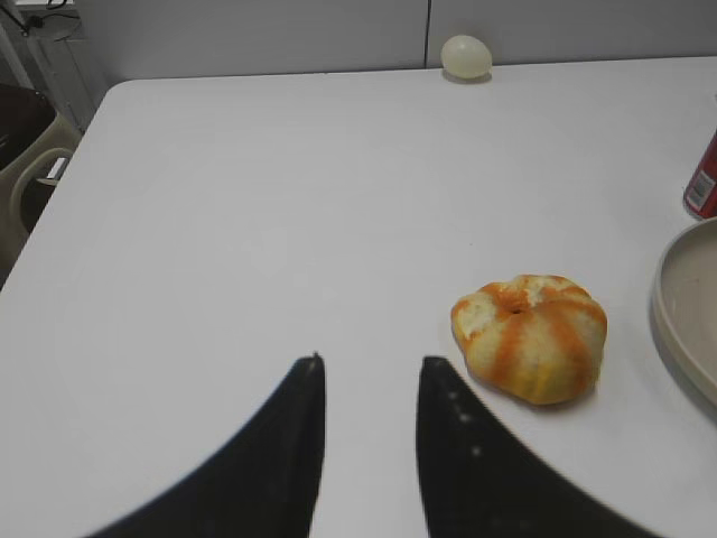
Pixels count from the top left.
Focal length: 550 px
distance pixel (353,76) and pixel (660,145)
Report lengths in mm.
333 mm
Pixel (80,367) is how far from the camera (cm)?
38.2 cm
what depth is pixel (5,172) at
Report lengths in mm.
791 mm
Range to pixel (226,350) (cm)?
38.5 cm
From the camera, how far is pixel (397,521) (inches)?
12.0 in
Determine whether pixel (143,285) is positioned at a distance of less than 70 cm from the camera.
yes
